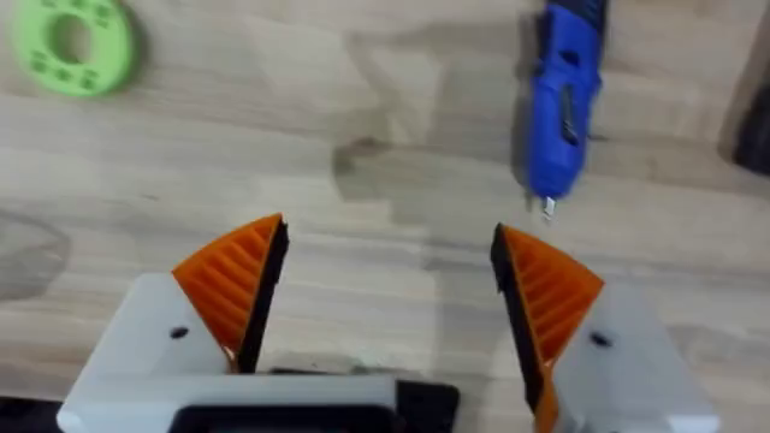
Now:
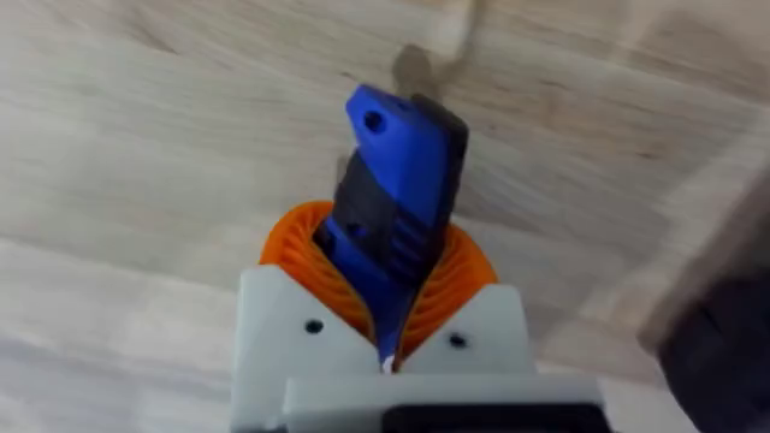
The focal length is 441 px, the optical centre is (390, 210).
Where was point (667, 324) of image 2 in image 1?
[731, 137]
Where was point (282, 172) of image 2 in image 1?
[479, 61]
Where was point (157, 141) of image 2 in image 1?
[404, 51]
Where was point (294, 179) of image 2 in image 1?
[486, 64]
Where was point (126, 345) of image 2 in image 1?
[359, 225]
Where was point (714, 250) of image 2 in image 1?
[746, 74]
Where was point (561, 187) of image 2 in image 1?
[647, 44]
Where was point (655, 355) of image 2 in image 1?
[729, 166]
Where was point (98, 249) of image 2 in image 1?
[353, 140]
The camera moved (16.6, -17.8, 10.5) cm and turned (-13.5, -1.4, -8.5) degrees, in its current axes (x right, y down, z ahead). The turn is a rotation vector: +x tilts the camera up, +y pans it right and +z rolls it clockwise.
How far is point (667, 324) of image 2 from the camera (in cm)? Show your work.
Match in image 1: (731, 137)
Lens distortion: small
With the camera's turn undone = (731, 137) rotated by (13.5, 1.4, 8.5) degrees = (784, 80)
Parallax in y = 80 − 324 = -244 px
Pixels from centre = 80 − 210 = -130 px
Depth = (focal length × move down − pixels from centre × move ahead) ÷ parallax = (441 × (-17.8) − (-130) × 10.5) ÷ (-244) = (-7849.8 − (-1365)) ÷ (-244) = -6484.8 ÷ (-244) = 26.6 cm
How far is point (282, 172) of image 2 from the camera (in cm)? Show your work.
Match in image 1: (479, 61)
Lens distortion: small
With the camera's turn undone = (479, 61) rotated by (13.5, 1.4, 8.5) degrees = (533, -50)
Parallax in x = 533 − 282 = 251 px
Pixels from centre = 533 − 390 = 143 px
Depth = (focal length × move right − pixels from centre × move ahead) ÷ parallax = (441 × 16.6 − 143 × 10.5) ÷ 251 = (7320.6 − 1501.5) ÷ 251 = 5819.1 ÷ 251 = 23.2 cm
